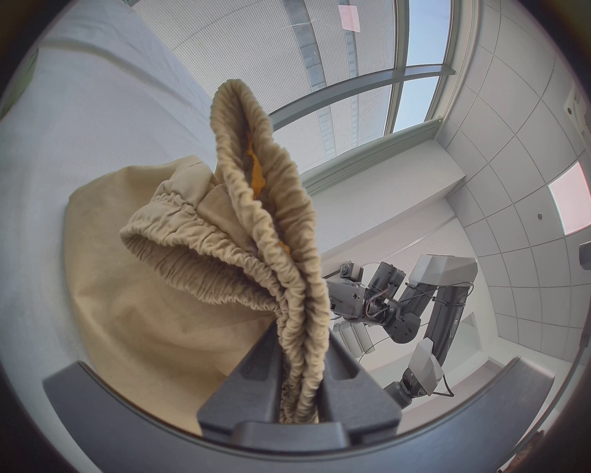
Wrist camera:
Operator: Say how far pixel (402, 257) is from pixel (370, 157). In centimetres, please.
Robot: Roughly 168.1 cm in a straight line.
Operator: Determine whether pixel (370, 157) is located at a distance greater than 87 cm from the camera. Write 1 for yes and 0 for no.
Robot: 1
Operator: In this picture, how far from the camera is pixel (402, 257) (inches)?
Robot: Depth: 91.8 in.
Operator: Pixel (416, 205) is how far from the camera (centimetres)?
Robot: 181.9 cm or so.
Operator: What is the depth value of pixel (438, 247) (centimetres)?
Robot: Estimated at 218.8 cm.
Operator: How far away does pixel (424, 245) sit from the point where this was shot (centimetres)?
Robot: It's 226.8 cm away.
